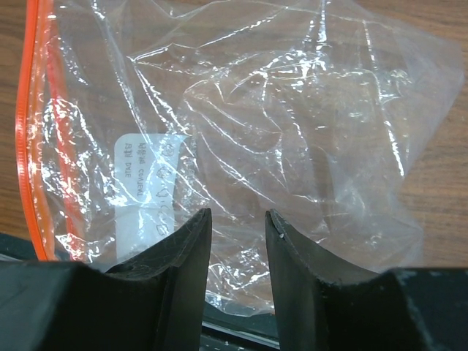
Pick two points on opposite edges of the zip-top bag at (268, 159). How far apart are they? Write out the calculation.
Physical span ~ 25.3 cm
Endpoints: (17, 159), (415, 159)
Span in the image = 415 - 17 = 398 px
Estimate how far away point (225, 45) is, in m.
0.22
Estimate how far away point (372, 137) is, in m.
0.21
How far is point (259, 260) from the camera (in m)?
0.24
